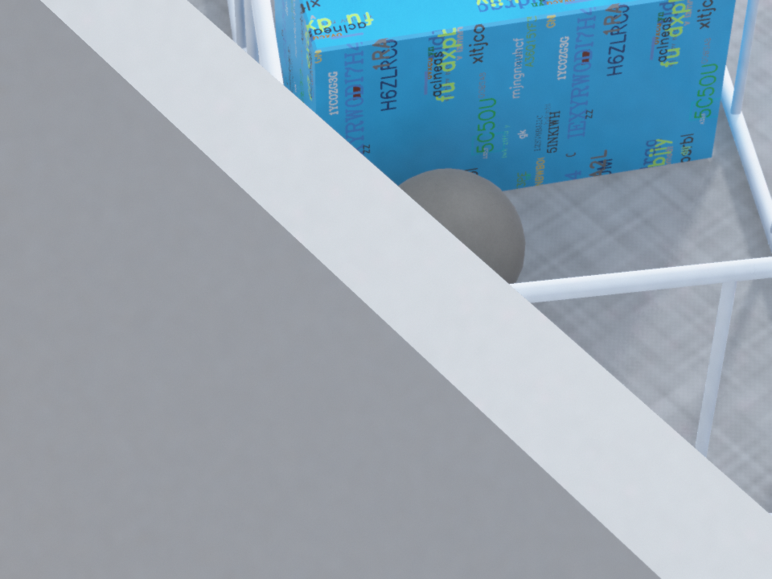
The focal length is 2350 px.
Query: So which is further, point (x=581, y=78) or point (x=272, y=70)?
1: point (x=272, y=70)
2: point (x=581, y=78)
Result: 2
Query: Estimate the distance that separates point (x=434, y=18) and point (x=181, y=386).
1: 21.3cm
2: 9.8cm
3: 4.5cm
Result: 1
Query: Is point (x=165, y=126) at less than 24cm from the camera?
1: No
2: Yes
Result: 1
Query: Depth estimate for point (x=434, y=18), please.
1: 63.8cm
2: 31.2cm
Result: 1
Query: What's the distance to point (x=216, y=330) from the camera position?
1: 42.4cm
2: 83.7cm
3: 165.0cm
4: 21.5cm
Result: 1
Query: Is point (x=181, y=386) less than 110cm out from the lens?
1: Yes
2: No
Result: 1
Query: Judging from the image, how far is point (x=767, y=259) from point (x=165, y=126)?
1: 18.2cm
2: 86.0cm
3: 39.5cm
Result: 1
